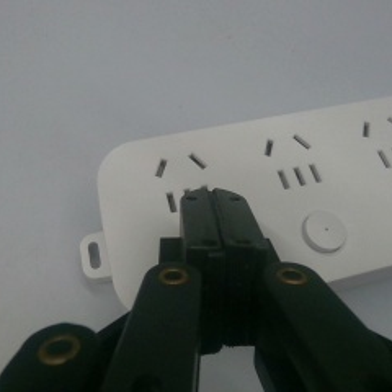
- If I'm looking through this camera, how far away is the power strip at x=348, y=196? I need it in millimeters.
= 131
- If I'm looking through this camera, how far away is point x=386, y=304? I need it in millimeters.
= 147
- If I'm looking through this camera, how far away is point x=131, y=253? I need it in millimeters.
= 113
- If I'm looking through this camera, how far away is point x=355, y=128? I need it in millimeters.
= 145
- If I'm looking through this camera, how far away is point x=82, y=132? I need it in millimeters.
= 168
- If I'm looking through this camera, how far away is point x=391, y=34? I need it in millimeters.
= 218
